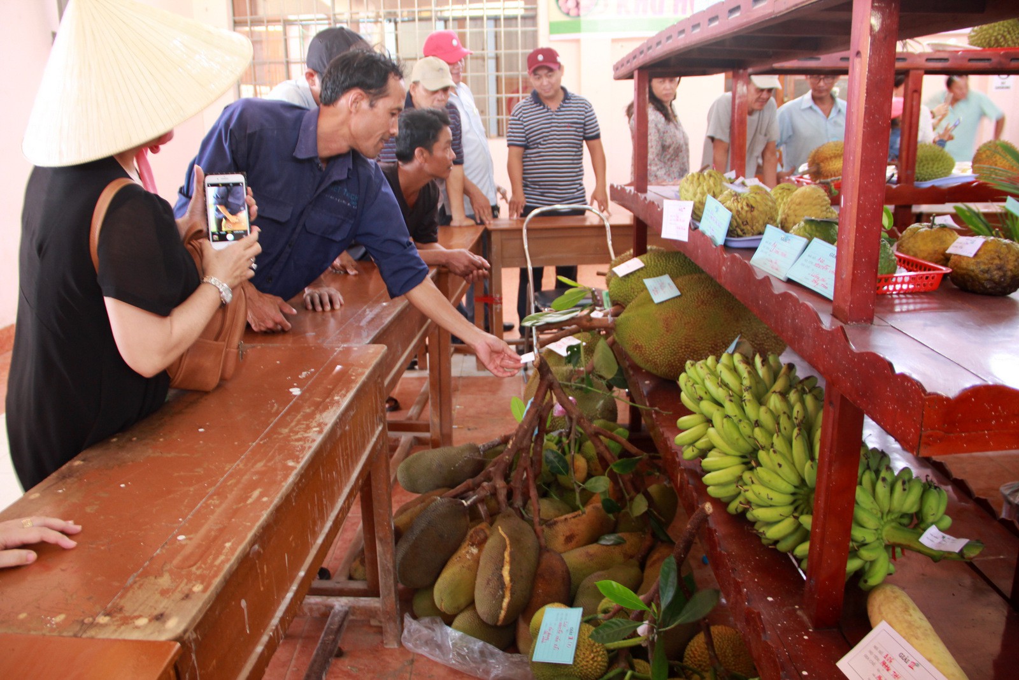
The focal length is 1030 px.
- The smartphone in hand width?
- 0.08 m
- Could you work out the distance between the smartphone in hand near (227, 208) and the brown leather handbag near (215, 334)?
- 0.25 m
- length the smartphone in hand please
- 0.14 m
